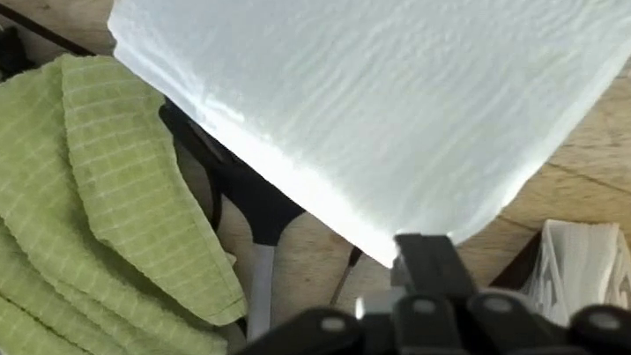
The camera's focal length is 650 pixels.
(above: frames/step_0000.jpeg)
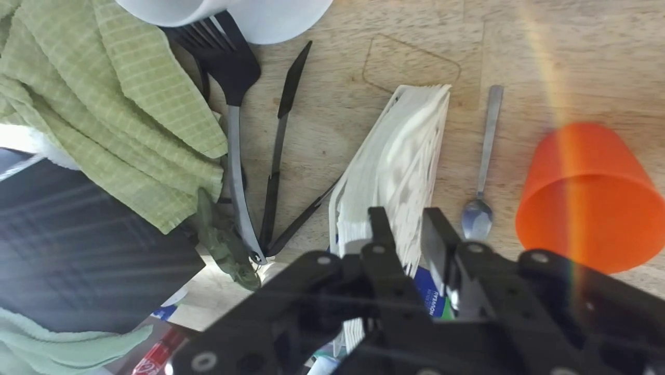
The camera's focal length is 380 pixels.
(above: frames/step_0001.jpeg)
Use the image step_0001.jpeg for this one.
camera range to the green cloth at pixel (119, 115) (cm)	37.5
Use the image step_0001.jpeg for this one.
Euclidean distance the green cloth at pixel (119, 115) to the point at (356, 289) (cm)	35.2
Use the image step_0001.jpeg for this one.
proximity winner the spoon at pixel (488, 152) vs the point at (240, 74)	spoon at pixel (488, 152)
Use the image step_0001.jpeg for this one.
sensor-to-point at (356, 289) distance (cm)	12.1
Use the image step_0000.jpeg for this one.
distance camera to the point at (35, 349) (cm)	39.8
